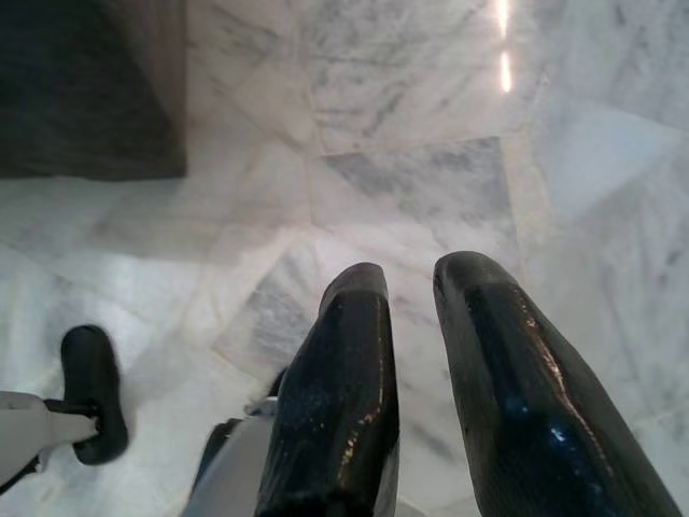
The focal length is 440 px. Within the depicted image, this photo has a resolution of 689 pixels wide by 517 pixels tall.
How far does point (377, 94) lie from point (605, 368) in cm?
56.2

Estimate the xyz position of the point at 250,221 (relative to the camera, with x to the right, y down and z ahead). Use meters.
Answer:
(-0.145, -0.049, 0.663)

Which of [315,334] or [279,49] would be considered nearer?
[315,334]

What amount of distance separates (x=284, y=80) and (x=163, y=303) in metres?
0.391

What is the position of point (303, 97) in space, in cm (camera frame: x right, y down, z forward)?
(-6.7, -24.6, 68.4)

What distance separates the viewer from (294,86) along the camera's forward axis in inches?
26.96

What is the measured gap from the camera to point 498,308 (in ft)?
0.223

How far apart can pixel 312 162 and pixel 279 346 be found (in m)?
0.286

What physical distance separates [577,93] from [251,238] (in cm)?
58.3

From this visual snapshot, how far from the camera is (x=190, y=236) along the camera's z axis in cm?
65.5

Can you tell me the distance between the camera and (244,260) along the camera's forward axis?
2.154 feet

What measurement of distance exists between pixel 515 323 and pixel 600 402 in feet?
0.048

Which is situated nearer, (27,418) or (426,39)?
(27,418)

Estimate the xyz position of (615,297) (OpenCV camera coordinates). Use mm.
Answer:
(430, 70, 689)

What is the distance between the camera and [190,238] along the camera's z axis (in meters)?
0.654

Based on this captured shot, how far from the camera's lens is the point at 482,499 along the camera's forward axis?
0.216 feet

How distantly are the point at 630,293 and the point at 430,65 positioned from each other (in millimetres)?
488

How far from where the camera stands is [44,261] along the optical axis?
0.637m

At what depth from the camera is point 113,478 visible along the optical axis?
61.6cm

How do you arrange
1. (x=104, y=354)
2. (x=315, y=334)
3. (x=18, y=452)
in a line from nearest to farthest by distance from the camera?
(x=315, y=334) < (x=18, y=452) < (x=104, y=354)

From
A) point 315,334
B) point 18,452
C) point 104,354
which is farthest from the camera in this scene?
point 104,354

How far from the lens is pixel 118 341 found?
633 mm

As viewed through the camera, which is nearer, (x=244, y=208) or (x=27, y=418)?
(x=27, y=418)
